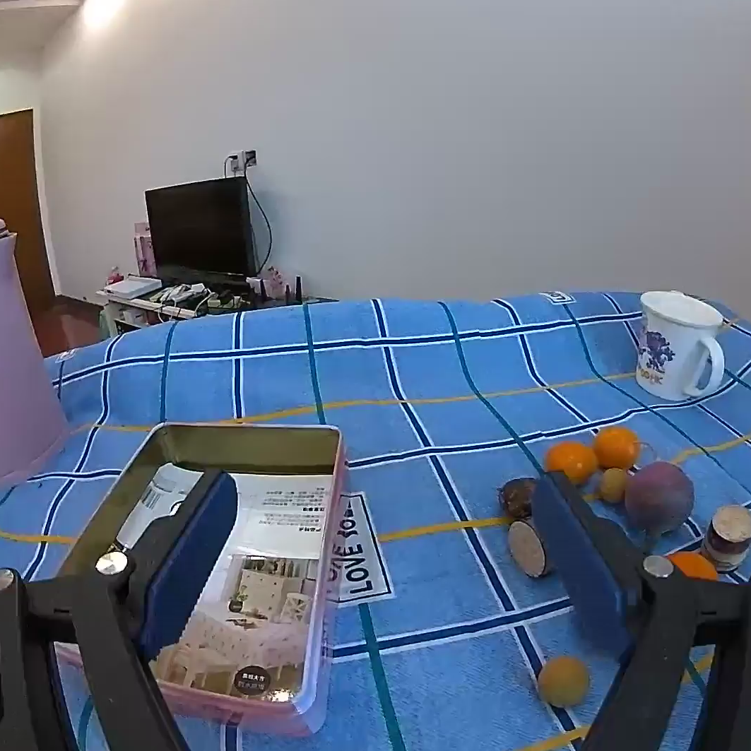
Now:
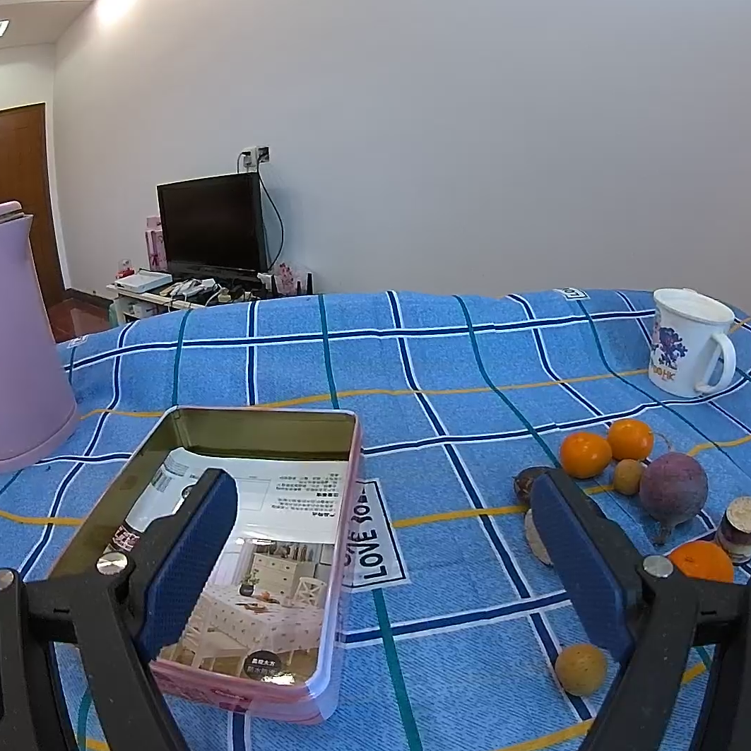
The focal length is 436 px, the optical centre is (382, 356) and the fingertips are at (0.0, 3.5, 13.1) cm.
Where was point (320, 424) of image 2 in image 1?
[304, 439]
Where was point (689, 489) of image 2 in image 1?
[674, 499]
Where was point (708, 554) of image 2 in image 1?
[693, 565]
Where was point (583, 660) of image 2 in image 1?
[566, 672]
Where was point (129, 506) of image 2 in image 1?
[120, 523]
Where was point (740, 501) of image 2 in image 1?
[726, 509]
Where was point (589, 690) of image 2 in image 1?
[573, 702]
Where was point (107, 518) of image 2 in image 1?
[99, 535]
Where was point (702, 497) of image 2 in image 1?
[688, 505]
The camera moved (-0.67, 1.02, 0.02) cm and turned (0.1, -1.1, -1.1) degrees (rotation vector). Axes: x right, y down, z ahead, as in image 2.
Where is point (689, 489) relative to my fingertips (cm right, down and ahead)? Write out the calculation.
Match in image 1: (674, 499)
Lens distortion: too large to triangulate
Depth by eye ≈ 21.4 cm
Right of the camera ≈ 19.4 cm
Down from the camera ≈ 8.4 cm
From the fingertips = (right, down, depth) − fingertips = (19.4, 8.4, 21.4) − (0.0, 3.5, 13.1) = (19.4, 4.9, 8.3) cm
If I closed now, would that point be between the fingertips? no
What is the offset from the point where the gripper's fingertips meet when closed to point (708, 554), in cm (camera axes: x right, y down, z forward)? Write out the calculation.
Match in image 1: (693, 565)
Lens distortion: too large to triangulate
Depth by eye ≈ 17.0 cm
Right of the camera ≈ 18.0 cm
Down from the camera ≈ 10.9 cm
From the fingertips = (right, down, depth) − fingertips = (18.0, 10.9, 17.0) − (0.0, 3.5, 13.1) = (18.0, 7.4, 3.9) cm
If I closed now, would that point be between the fingertips? no
